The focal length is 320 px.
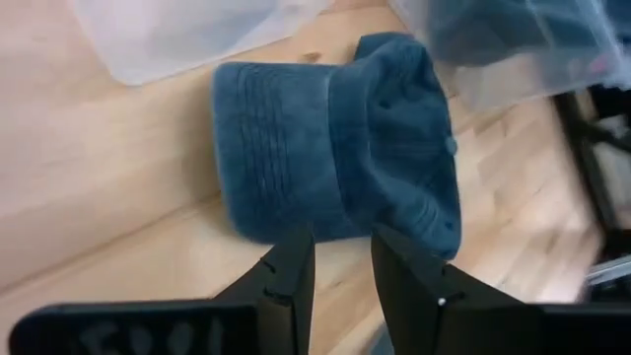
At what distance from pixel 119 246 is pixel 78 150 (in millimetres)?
56

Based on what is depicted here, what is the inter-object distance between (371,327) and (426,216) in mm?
102

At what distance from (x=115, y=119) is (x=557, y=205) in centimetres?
58.5

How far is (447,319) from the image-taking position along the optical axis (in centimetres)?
5.8

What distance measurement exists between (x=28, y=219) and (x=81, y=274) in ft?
0.120

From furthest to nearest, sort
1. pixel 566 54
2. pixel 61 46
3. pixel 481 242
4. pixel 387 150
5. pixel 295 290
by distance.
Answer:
pixel 481 242 > pixel 566 54 > pixel 387 150 > pixel 61 46 > pixel 295 290

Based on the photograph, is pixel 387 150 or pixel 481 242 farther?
pixel 481 242

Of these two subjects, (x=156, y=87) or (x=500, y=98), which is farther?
(x=500, y=98)

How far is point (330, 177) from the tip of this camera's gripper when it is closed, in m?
0.094

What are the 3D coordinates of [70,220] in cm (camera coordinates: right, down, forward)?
(-12.9, 2.1, 16.4)

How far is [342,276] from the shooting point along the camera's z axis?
9.88 inches

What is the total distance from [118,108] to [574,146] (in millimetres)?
682

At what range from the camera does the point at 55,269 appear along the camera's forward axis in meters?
0.158

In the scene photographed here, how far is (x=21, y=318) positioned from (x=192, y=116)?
13.4 cm

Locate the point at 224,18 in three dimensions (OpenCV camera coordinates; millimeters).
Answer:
(-68, -117, 229)

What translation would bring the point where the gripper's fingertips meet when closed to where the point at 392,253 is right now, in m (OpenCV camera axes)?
(0.009, 0.000, -0.027)

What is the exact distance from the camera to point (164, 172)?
0.629 ft

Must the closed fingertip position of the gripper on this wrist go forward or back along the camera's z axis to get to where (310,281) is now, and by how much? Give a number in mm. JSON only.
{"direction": "back", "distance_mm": 23}

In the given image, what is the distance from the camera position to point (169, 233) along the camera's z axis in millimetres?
188

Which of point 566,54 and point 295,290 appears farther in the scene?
point 566,54

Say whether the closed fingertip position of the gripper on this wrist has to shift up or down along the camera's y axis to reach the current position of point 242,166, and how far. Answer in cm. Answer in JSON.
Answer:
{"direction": "up", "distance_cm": 2.8}

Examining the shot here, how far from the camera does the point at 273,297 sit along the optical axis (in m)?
0.060

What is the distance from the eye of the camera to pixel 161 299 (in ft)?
0.591

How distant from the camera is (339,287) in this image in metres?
0.247

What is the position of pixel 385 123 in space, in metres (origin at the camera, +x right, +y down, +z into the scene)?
(0.052, -0.043, 0.243)

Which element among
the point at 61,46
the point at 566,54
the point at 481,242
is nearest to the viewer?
the point at 61,46

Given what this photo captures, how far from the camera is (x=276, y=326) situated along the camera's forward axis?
0.048 m
